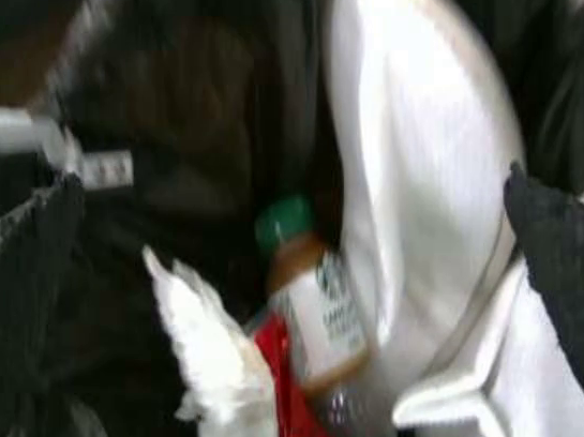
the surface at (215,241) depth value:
12.0 inches
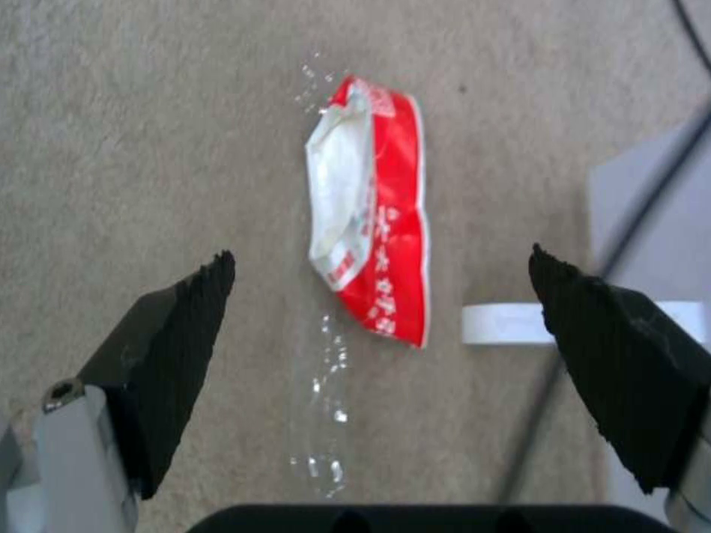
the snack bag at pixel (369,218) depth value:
10.4 inches
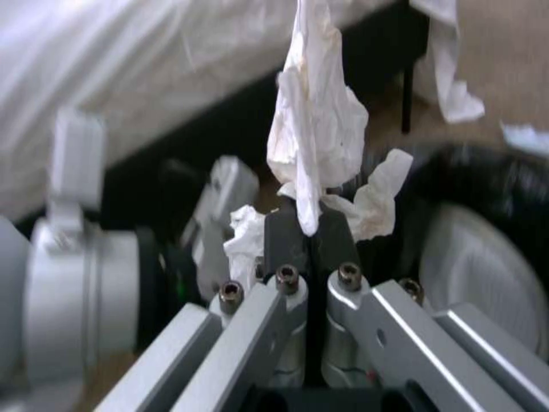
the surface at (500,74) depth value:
34.8 inches
